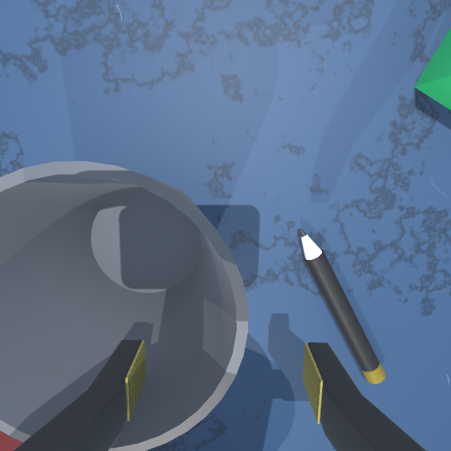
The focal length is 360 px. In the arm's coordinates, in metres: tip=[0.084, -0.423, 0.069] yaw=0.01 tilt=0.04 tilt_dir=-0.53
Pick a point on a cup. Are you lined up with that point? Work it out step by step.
Cup: pixel (109, 291)
Going straight down, the gripper lands at: (221, 290)
Offset right in the picture: about -0.052 m
Offset up in the picture: about 0.005 m
Picture right, in the arm's axes = (cos(yaw), sin(yaw)) = (cos(0.01), sin(0.01)) = (1.000, 0.010)
Picture up, in the arm's axes = (-sin(yaw), cos(yaw)) = (-0.010, 1.000)
Move = offset right * picture right + offset up * picture up = -0.052 * (1.000, 0.010) + 0.005 * (-0.010, 1.000) = (-0.052, 0.004) m
New position = tip + move = (0.084, -0.423) + (-0.052, 0.004) = (0.032, -0.419) m
Distance to move = sqrt((-0.052)^2 + 0.004^2) = 0.052 m
Lined up (within 0.02 m)? 0.052 >= 0.02, so no
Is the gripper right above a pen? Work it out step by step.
Pen: pixel (341, 310)
Going straight down, the gripper lands at: (221, 290)
Offset right in the picture: about 0.058 m
Offset up in the picture: about -0.006 m
Picture right, in the arm's axes = (cos(yaw), sin(yaw)) = (cos(0.01), sin(0.01)) = (1.000, 0.010)
Picture up, in the arm's axes = (-sin(yaw), cos(yaw)) = (-0.010, 1.000)
Move = offset right * picture right + offset up * picture up = 0.058 * (1.000, 0.010) + (-0.006) * (-0.010, 1.000) = (0.058, -0.005) m
New position = tip + move = (0.084, -0.423) + (0.058, -0.005) = (0.142, -0.428) m
Distance to move = sqrt(0.058^2 + (-0.005)^2) = 0.058 m
Lined up (within 0.02 m)? 0.058 >= 0.02, so no
